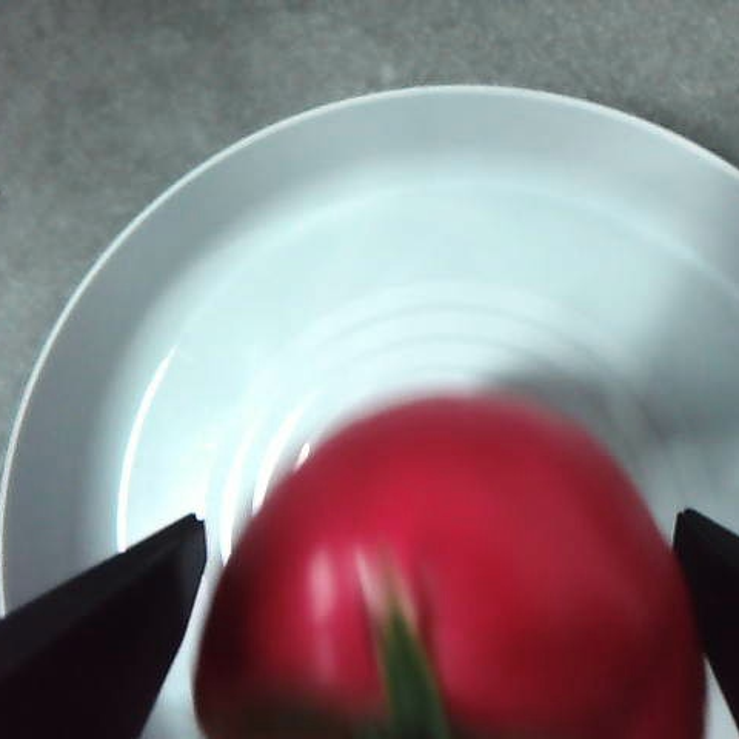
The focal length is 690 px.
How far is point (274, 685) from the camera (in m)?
0.084
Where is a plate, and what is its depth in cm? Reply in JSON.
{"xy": [442, 230], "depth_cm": 15.2}
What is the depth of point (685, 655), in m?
0.092
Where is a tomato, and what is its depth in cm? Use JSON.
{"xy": [458, 570], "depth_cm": 8.5}
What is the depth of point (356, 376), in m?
0.154
